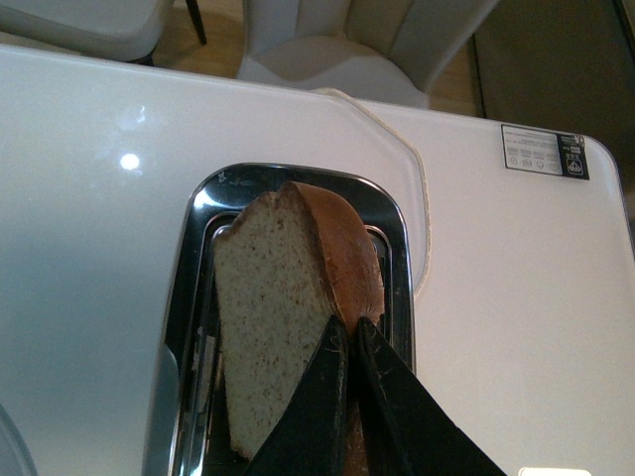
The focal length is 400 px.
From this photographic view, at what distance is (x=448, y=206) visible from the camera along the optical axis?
51.3 cm

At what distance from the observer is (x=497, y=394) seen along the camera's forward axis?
45.0cm

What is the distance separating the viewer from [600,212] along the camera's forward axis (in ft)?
1.836

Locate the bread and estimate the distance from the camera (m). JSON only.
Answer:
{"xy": [273, 308], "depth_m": 0.141}

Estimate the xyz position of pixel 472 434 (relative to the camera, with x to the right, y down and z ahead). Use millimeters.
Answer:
(170, 212, 430)

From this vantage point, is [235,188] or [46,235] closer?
[235,188]

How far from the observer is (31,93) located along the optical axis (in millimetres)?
459

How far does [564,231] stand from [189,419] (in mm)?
533

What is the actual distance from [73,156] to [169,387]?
349 mm

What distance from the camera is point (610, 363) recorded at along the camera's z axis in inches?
19.27

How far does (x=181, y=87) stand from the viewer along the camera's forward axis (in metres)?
0.496

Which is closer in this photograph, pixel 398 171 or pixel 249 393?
pixel 249 393

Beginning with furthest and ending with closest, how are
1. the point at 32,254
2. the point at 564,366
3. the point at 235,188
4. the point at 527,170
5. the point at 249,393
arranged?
the point at 527,170 > the point at 564,366 > the point at 32,254 > the point at 235,188 > the point at 249,393

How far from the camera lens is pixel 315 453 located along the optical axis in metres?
0.060

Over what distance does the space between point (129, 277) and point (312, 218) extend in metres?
0.356

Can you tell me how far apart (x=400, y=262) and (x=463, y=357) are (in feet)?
0.830

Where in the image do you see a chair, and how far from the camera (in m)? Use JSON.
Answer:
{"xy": [367, 45], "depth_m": 0.973}

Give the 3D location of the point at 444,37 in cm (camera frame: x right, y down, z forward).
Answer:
(27.3, -44.3, 84.6)

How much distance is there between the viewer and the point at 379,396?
73 mm
